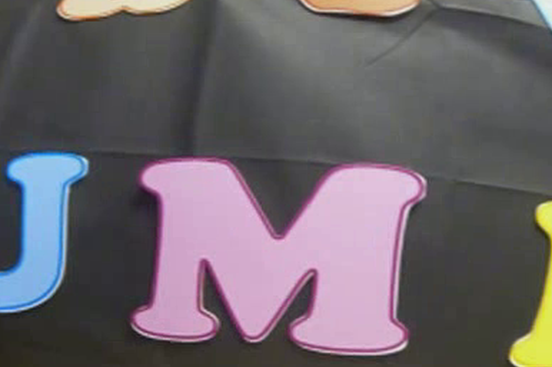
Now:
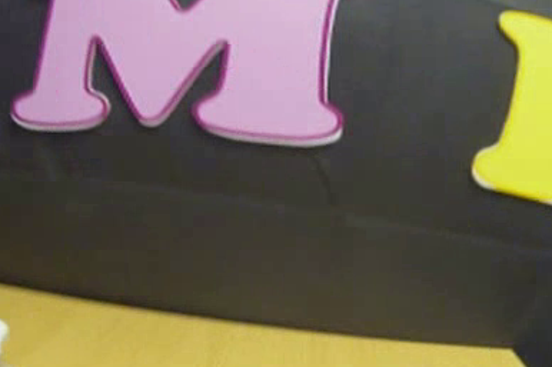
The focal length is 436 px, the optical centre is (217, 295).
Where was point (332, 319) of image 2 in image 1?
out of view
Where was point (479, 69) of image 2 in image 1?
[518, 264]
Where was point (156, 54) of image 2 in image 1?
[257, 280]
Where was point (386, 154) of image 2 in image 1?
[441, 350]
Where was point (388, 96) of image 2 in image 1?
[443, 305]
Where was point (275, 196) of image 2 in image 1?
out of view
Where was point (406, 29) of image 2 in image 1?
[459, 240]
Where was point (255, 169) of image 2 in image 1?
out of view
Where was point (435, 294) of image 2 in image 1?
out of view
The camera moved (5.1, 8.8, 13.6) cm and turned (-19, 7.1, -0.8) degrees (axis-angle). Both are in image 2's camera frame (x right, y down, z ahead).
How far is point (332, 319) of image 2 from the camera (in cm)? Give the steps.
In image 1: out of view, so can't triangulate
Depth by eye ≈ 56.5 cm
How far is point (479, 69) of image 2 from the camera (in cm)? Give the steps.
In image 1: (518, 264)
Lens distortion: too large to triangulate
Depth by eye ≈ 34.3 cm
